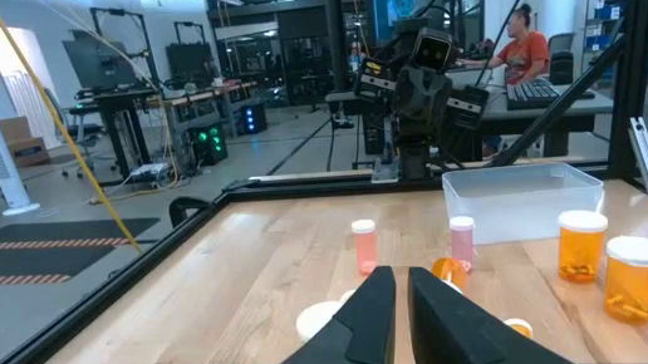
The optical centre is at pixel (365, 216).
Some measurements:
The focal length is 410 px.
### In m, how far is the small pinkish bottle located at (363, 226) from the fingertips along x, y and z, given camera axes x right, y down, z forward? Positive values mean it lies in that axis's positive direction from the fingertips.
(-0.012, -0.007, 0.351)

